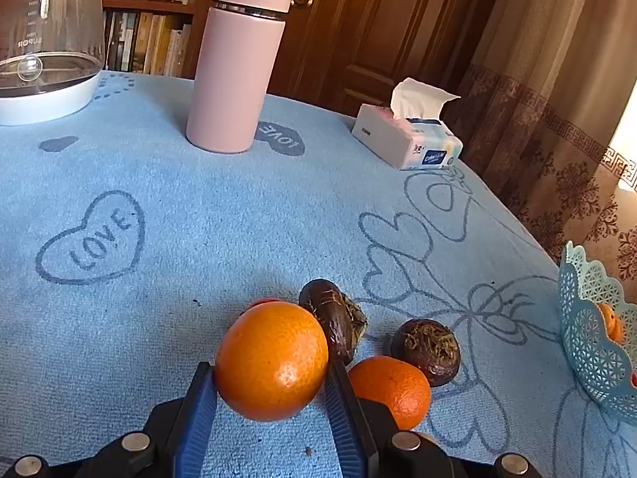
range to the round orange fruit at (272, 356) (centimeters)	11
grip width for the round orange fruit at (272, 356) (centimeters)	3
farther from lens, the tissue box at (405, 145) or the pink flask at (252, 0)	tissue box
